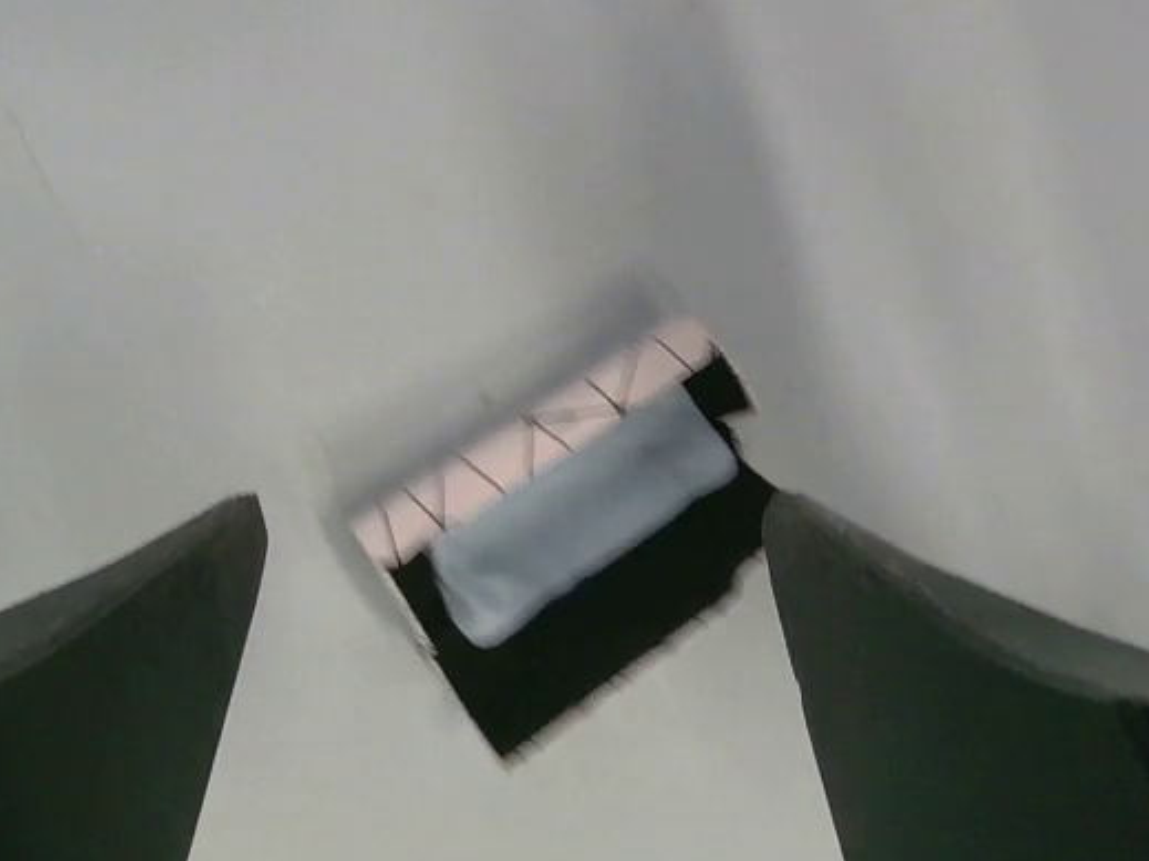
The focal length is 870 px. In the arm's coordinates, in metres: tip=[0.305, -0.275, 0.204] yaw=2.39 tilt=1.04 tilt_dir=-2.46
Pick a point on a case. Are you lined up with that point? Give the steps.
Case: pixel (570, 620)
Spot straight below the gripper: (402, 510)
Error right in the image ≈ 0.069 m
Error up in the image ≈ -0.043 m
Image right, in the arm's axes = (cos(yaw), sin(yaw)) = (cos(2.39), sin(2.39)) = (-0.731, 0.683)
Image up, in the arm's axes = (-sin(yaw), cos(yaw)) = (-0.683, -0.731)
Move = error right × image right + error up × image up = 0.069 × (-0.731, 0.683) + (-0.043) × (-0.683, -0.731) = (-0.021, 0.079) m
Goal = tip + move = (0.305, -0.275) + (-0.021, 0.079) = (0.284, -0.196) m
Length of the move = √((-0.021)² + 0.079²) = 0.082 m
Lined up (within 0.02 m)? 0.082 ≥ 0.02, so no
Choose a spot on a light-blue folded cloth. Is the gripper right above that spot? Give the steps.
Light-blue folded cloth: pixel (581, 512)
Spot straight below the gripper: (402, 510)
Error right in the image ≈ 0.074 m
Error up in the image ≈ 0.000 m
Image right, in the arm's axes = (cos(yaw), sin(yaw)) = (cos(2.39), sin(2.39)) = (-0.731, 0.683)
Image up, in the arm's axes = (-sin(yaw), cos(yaw)) = (-0.683, -0.731)
Move = error right × image right + error up × image up = 0.074 × (-0.731, 0.683) + 0.000 × (-0.683, -0.731) = (-0.054, 0.051) m
Goal = tip + move = (0.305, -0.275) + (-0.054, 0.051) = (0.251, -0.224) m
Length of the move = √((-0.054)² + 0.051²) = 0.074 m
Lined up (within 0.02 m)? 0.074 ≥ 0.02, so no
